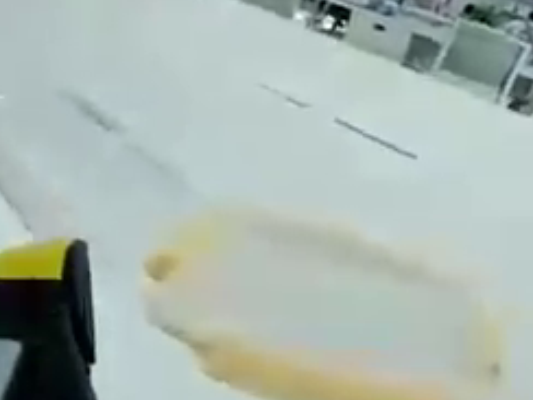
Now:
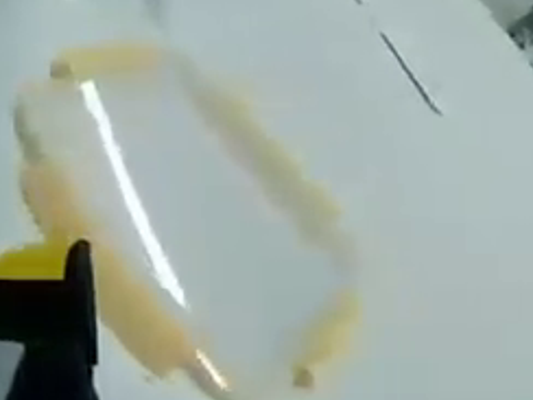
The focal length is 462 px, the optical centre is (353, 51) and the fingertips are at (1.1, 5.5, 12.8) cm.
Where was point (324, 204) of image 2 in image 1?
[402, 259]
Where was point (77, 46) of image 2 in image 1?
[157, 245]
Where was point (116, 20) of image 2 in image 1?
[164, 208]
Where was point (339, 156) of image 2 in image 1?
[383, 222]
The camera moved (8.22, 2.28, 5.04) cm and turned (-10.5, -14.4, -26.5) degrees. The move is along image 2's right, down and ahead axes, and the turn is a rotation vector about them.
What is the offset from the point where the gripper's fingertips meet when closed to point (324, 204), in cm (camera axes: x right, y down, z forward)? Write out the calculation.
In image 1: (402, 259)
Lens distortion: significant, but it mostly cancels in the depth
With the camera's turn undone = (402, 259) rotated by (10.5, 14.4, 26.5) degrees = (435, 197)
Parallax in x = 435 − 324 = 111 px
Pixels from centre = 435 − 353 = 82 px
Depth = (focal length × move right − pixels from centre × move ahead) ÷ parallax = (462 × 8.22 − 82 × 5.04) ÷ 111 = (3797.64 − 413.28) ÷ 111 = 3384.36 ÷ 111 = 30.5 cm
Right of the camera ≈ -2.0 cm
Down from the camera ≈ 10.5 cm
From the fingertips = (right, down, depth) − fingertips = (-2.0, 10.5, 30.5) − (1.1, 5.5, 12.8) = (-3.1, 5.0, 17.7) cm
If I closed now, would that point be between the fingertips? no
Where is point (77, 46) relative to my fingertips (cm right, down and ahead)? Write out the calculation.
In image 1: (157, 245)
Lens distortion: significant, but it mostly cancels in the depth
With the camera's turn undone = (157, 245) rotated by (10.5, 14.4, 26.5) degrees = (246, 74)
Parallax in x = 246 − 77 = 169 px
Pixels from centre = 246 − 353 = -107 px
Depth = (focal length × move right − pixels from centre × move ahead) ÷ parallax = (462 × 8.22 − (-107) × 5.04) ÷ 169 = (3797.64 − (-539.28)) ÷ 169 = 4336.92 ÷ 169 = 25.7 cm
Right of the camera ≈ -17.6 cm
Down from the camera ≈ -0.3 cm
From the fingertips = (right, down, depth) − fingertips = (-17.6, -0.3, 25.7) − (1.1, 5.5, 12.8) = (-18.7, -5.8, 12.9) cm
If I closed now, would that point be between the fingertips? no
